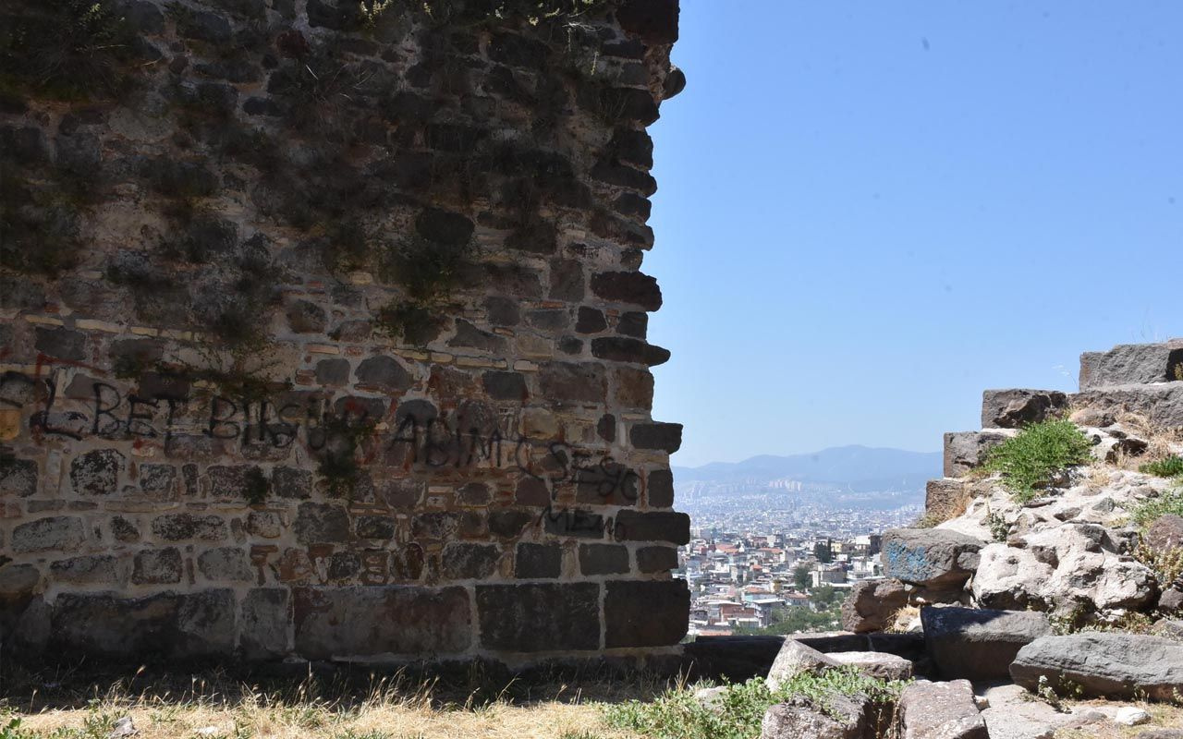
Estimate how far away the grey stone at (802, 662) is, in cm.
528.9
